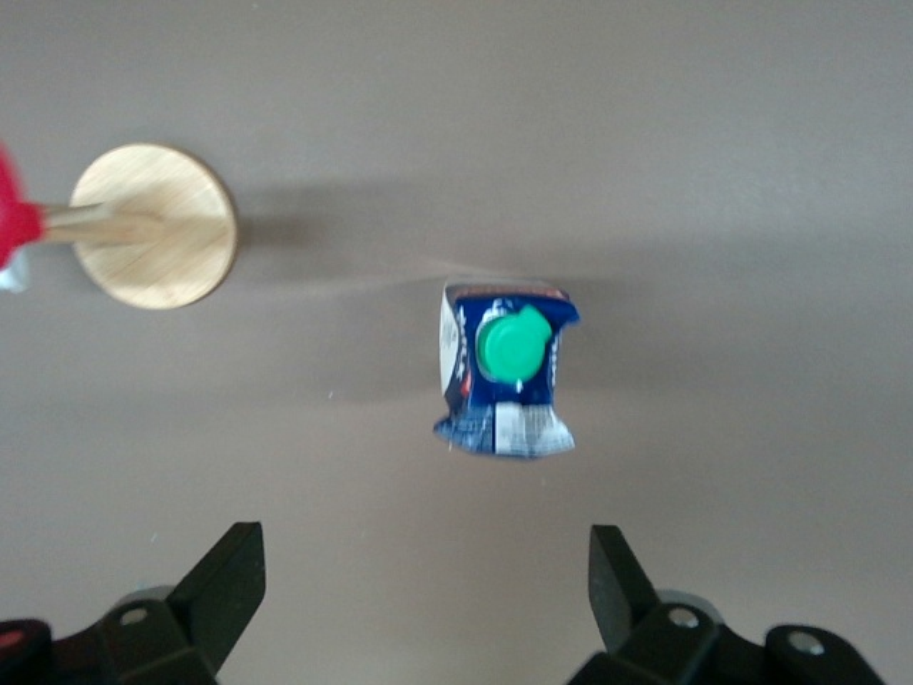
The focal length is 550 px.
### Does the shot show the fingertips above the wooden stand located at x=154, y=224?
No.

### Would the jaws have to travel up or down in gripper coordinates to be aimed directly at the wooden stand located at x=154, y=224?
For pointing at the wooden stand located at x=154, y=224, the required vertical shift in the gripper's own frame is up.

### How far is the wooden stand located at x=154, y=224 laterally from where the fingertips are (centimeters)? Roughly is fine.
The lateral offset of the wooden stand located at x=154, y=224 from the gripper fingertips is 22 cm to the left.

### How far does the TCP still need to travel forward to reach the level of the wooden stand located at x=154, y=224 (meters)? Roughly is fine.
In the pointing direction, the distance still to close between the jaws and the wooden stand located at x=154, y=224 is 0.26 m.

